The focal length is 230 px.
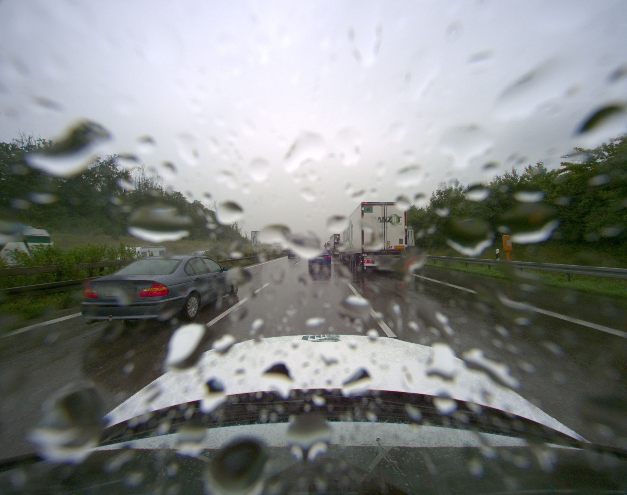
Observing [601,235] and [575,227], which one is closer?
[601,235]

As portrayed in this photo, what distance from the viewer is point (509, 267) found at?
12.0 m

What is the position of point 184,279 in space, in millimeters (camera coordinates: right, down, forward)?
(-2723, 664, 4784)

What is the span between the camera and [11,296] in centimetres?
547

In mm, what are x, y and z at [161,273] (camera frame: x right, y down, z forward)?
(-2761, 481, 4154)

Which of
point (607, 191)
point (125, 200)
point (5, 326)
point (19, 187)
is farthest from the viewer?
point (125, 200)

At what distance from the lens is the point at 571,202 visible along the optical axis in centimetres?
1221

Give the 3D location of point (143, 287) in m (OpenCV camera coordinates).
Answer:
(-2.96, 0.70, 3.98)

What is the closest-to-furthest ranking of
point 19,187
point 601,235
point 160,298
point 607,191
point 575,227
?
point 160,298 < point 607,191 < point 601,235 < point 575,227 < point 19,187

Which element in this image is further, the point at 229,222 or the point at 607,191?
the point at 229,222

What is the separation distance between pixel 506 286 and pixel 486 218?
27.8 ft

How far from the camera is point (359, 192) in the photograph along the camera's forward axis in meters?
13.2

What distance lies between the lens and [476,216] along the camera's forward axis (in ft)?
58.9

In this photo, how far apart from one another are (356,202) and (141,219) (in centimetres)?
7181

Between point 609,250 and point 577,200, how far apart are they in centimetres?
285

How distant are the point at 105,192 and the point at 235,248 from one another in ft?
213

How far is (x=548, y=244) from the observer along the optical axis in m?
13.9

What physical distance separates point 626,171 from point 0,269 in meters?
22.1

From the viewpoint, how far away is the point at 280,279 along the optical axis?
3146 cm

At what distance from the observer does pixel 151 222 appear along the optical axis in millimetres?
78437

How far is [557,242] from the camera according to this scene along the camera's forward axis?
1360cm

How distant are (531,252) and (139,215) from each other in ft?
260
